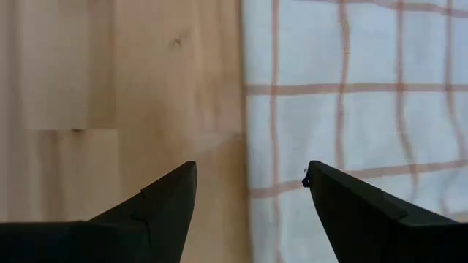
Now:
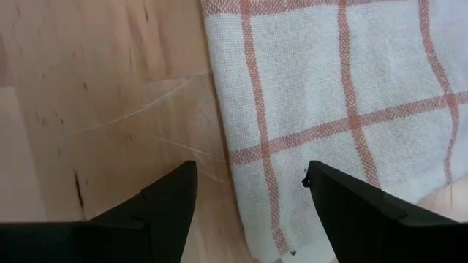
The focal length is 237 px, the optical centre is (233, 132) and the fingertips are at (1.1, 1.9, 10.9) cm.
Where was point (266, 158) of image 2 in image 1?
[276, 195]
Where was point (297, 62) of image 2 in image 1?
[303, 130]
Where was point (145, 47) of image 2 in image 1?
[203, 110]
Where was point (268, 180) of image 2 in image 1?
[275, 211]
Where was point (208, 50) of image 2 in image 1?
[244, 118]
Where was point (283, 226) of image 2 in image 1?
[283, 248]
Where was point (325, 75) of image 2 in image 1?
[322, 141]
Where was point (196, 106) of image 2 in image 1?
[231, 154]
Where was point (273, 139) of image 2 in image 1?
[282, 183]
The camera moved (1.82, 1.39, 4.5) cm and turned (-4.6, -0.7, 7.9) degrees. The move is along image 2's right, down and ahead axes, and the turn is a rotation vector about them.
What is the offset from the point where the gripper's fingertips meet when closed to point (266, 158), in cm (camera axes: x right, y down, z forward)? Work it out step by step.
In image 1: (276, 195)
Lens distortion: small
Without the rotation = (276, 195) rotated by (4.6, 0.7, -7.9) degrees = (285, 169)
Disparity in x = 285 - 266 = 19 px
Pixels from centre = 285 - 233 = 52 px
Depth = (focal length * move right - pixels from centre * move ahead) / disparity = (237 * 1.82 - 52 * 4.5) / 19 = (431.34 - 234) / 19 = 197.34 / 19 = 10.4 cm
Right of the camera = (x - centre x) * depth / focal length = (266 - 233) * 10.4 / 237 = 1.4 cm
Down from the camera = (y - centre y) * depth / focal length = (158 - 132) * 10.4 / 237 = 1.1 cm
Offset = (right, down, depth) - fingertips = (1.4, 1.1, 10.4) - (1.1, 1.9, 10.9) = (0.3, -0.8, -0.5) cm
Would closing now pinch that exact spot? yes
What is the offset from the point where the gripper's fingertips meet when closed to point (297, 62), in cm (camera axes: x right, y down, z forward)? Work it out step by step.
In image 1: (303, 130)
Lens distortion: small
Without the rotation = (303, 130) rotated by (4.6, 0.7, -7.9) degrees = (304, 101)
Disparity in y = 101 - 62 = 39 px
Pixels from centre = 101 - 132 = -31 px
Depth = (focal length * move down - pixels from centre * move ahead) / disparity = (237 * 1.39 - (-31) * 4.5) / 39 = (329.43 - (-139.5)) / 39 = 468.93 / 39 = 12.0 cm
Right of the camera = (x - centre x) * depth / focal length = (297 - 233) * 12.0 / 237 = 3.2 cm
Down from the camera = (y - centre y) * depth / focal length = (62 - 132) * 12.0 / 237 = -3.5 cm
Offset = (right, down, depth) - fingertips = (3.2, -3.5, 12.0) - (1.1, 1.9, 10.9) = (2.1, -5.4, 1.1) cm
Would closing now pinch that exact spot? no
